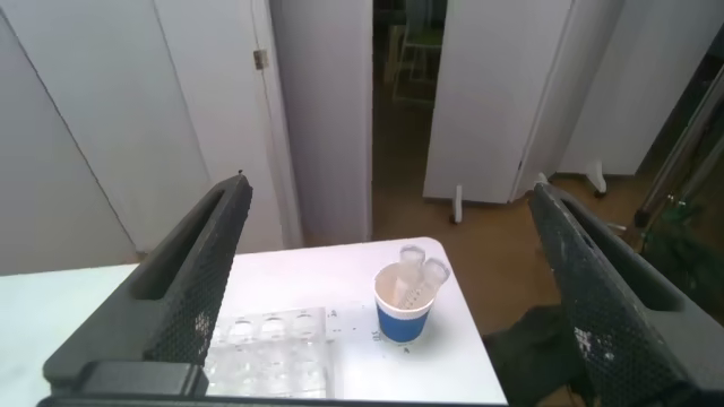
i need the depth for the surface at [204, 65]
(in feet) Just the number.
3
Along the viewing direction, how far away is the surface at [645, 31] in feet? Just the number.
5
camera to the surface at [183, 158] distance pls
(in feet) Just the number.
4
